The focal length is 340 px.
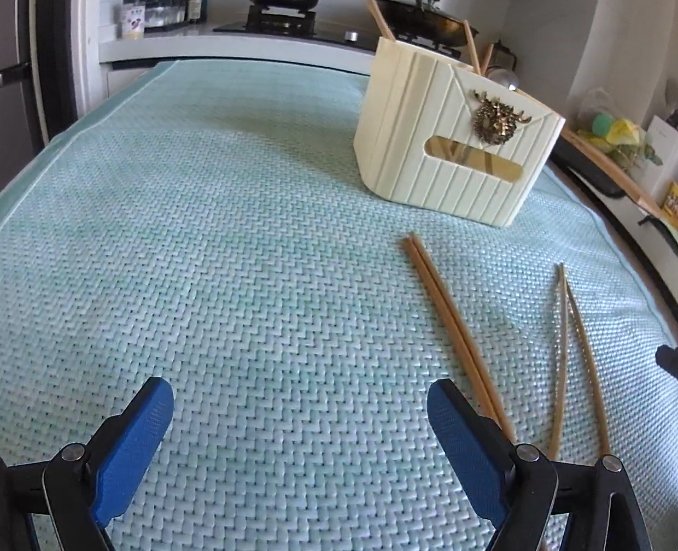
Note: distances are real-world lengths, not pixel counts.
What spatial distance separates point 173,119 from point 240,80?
0.222 m

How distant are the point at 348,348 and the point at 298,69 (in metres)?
0.616

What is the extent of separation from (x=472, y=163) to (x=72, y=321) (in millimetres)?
298

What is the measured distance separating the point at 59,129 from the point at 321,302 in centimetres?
80.6

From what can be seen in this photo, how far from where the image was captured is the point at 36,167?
214 millimetres

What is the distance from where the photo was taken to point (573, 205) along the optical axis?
1.403 ft

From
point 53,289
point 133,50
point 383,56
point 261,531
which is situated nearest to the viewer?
point 261,531

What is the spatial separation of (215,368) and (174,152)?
0.223 meters

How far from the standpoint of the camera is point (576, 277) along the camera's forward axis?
0.287 metres

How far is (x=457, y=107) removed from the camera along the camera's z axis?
218mm

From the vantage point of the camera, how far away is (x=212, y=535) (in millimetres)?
90

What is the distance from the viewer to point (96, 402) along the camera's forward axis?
0.112 metres

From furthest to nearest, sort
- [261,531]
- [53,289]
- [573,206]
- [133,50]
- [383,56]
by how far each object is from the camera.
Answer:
[133,50]
[573,206]
[383,56]
[53,289]
[261,531]

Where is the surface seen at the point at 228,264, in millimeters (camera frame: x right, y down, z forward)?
(-64, -7, 188)

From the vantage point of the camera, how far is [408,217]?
27.1 centimetres

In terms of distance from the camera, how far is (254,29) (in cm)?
68.0

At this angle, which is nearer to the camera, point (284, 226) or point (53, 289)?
point (53, 289)

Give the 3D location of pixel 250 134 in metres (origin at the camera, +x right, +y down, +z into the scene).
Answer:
(-0.087, -0.147, 0.318)

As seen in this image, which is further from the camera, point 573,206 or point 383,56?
point 573,206

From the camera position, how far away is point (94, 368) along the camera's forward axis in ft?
0.400

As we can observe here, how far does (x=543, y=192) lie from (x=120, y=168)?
530mm

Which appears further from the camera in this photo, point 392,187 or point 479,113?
point 392,187

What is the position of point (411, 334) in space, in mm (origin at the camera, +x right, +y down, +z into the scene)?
(41, 33, 185)
